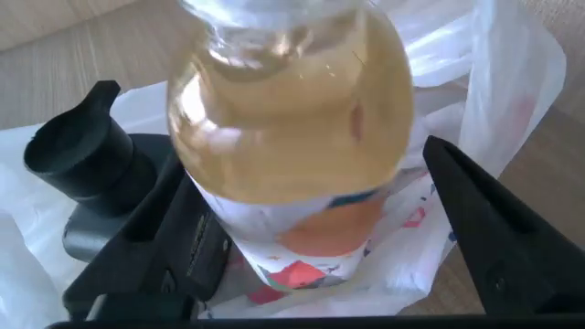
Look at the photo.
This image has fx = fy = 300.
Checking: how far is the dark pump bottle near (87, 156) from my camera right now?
4.1 in

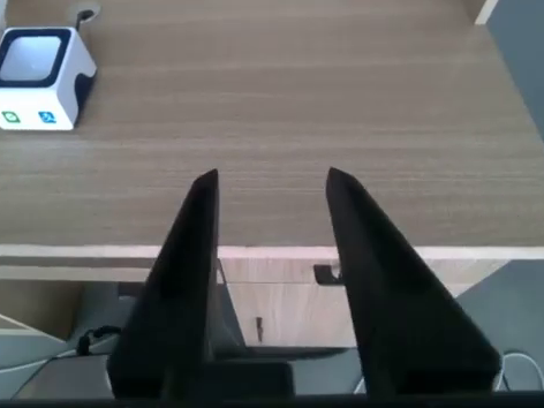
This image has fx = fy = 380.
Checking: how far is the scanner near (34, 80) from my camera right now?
16.0 in

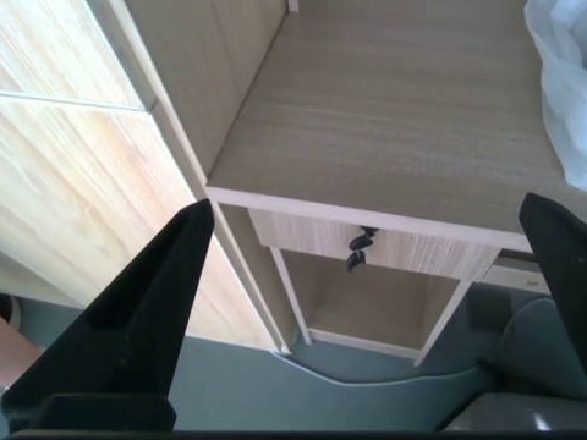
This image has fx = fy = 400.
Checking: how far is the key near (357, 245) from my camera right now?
16.5 in

